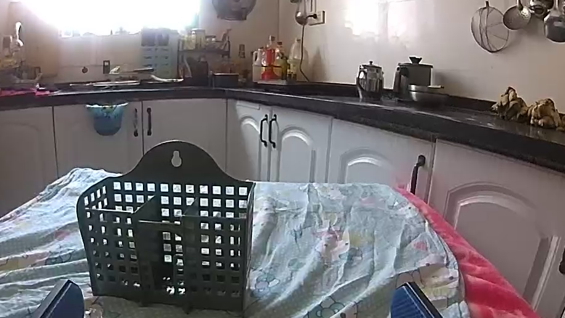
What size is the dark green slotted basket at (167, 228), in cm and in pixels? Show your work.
Actual size ≈ 17.3 cm
Opposite edges: (156, 302), (172, 142)
Size in the image = sqrt((172 - 156)^2 + (302 - 142)^2) = 161 px
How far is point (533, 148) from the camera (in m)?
0.493
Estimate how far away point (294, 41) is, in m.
2.176
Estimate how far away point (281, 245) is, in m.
0.522
